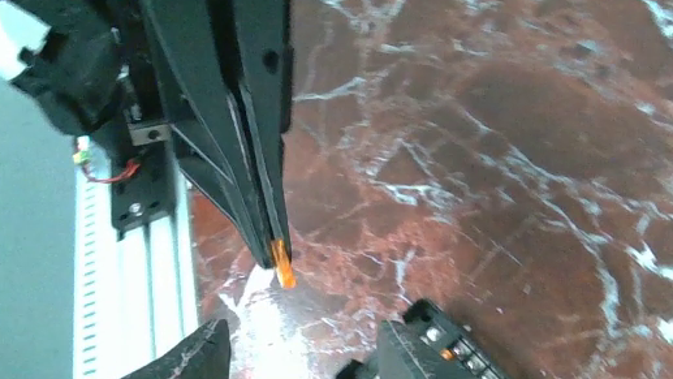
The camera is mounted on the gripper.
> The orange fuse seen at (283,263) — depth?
20.8 centimeters
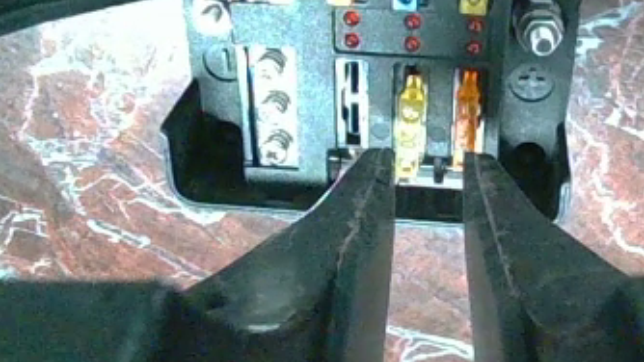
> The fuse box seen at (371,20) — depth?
15.2 centimeters
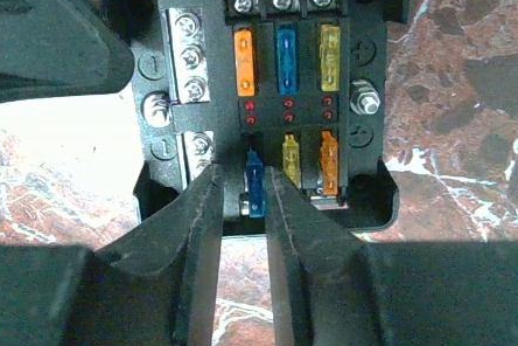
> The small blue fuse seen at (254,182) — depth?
14.7 centimeters
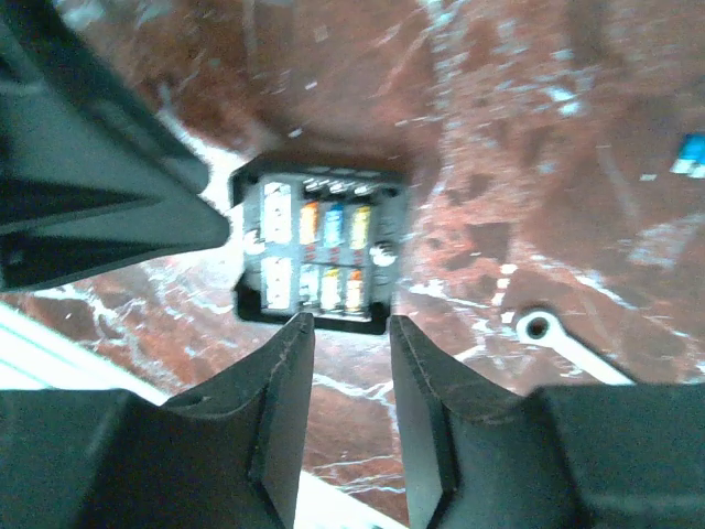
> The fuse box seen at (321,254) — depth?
22.3 centimeters
